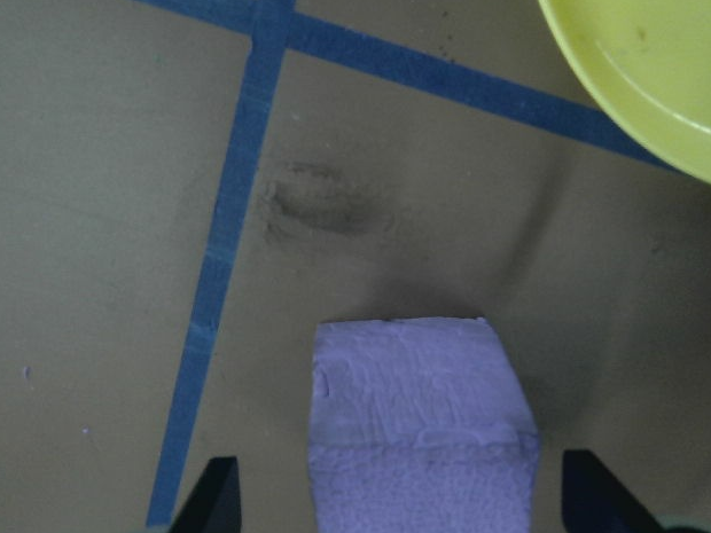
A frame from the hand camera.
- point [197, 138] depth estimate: 16.2 cm
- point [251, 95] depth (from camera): 15.7 cm
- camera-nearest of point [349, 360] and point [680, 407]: point [349, 360]
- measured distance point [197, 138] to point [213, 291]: 5.1 cm
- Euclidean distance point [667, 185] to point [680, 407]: 8.5 cm
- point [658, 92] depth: 14.6 cm
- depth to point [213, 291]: 18.1 cm
